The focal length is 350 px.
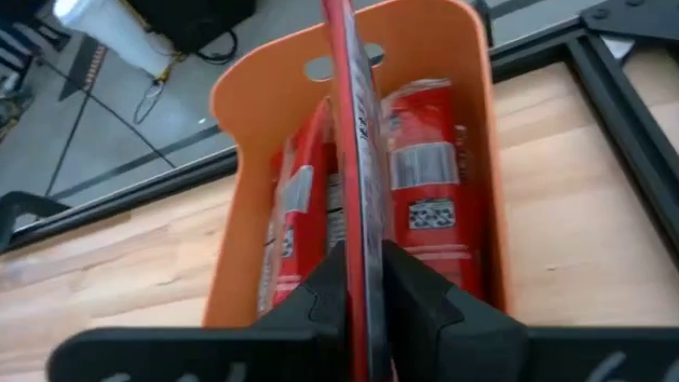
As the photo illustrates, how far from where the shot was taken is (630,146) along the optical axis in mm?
225

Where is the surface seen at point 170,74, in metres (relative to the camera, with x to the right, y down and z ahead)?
(-1.285, -0.879, 2.625)

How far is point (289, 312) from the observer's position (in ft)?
0.20

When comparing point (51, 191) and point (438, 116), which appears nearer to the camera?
point (438, 116)

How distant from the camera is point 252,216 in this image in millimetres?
270

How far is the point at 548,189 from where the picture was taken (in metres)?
0.24

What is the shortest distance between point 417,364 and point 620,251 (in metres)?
0.21

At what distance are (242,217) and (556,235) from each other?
219 mm

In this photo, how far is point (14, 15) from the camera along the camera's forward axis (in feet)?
12.49

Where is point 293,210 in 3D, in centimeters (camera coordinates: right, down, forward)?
(-2.6, 1.1, 19.7)

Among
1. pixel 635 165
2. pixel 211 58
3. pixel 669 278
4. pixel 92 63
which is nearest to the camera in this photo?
pixel 669 278

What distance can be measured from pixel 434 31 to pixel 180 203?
1.104 ft

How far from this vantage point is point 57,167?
276.3 centimetres

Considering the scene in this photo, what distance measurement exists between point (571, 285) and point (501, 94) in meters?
0.16

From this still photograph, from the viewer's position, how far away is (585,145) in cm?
24.7

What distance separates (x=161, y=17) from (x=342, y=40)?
265.8 cm

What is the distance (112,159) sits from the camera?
95.41 inches

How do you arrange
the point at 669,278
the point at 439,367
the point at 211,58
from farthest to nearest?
the point at 211,58 > the point at 669,278 > the point at 439,367

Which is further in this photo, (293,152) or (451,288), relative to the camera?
(293,152)

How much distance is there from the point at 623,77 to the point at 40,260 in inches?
27.67

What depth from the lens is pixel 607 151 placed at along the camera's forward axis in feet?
0.78

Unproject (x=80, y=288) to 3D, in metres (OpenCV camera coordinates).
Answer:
(-0.322, 0.121, 0.425)

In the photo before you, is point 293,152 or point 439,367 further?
point 293,152
